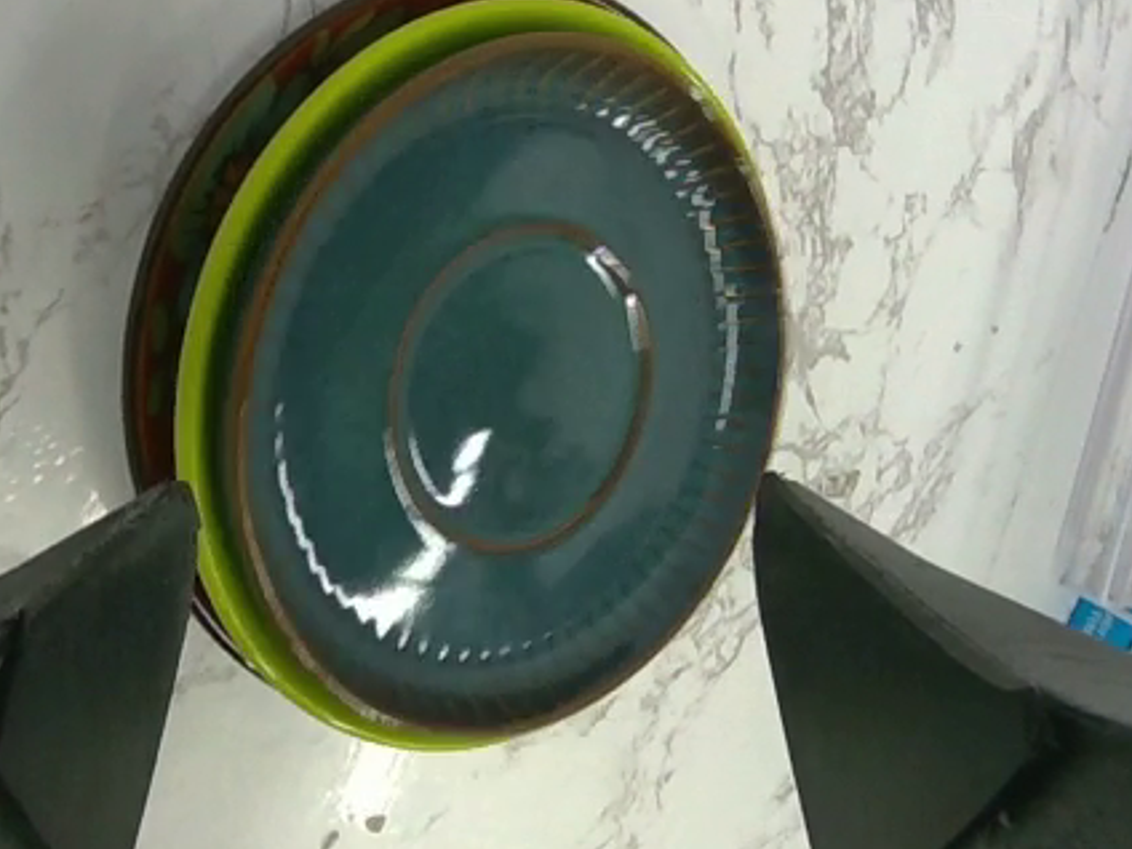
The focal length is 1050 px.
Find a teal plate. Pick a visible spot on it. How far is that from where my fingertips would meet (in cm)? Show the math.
Where the fingertips would meet: pixel (470, 509), depth ≈ 14.9 cm
Teal plate: pixel (505, 380), depth ≈ 21.5 cm
Forward = object depth − fingertip depth = 21.5 − 14.9 = 6.6 cm
Right of the fingertips ≈ 0.6 cm
Down from the fingertips ≈ -1.8 cm
Total distance = √(forward² + right² + down²) = √(6.6² + 0.6² + (-1.8)²) = 6.9 cm
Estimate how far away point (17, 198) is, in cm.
17.9
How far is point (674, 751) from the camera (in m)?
0.307
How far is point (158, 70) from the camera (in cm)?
18.8
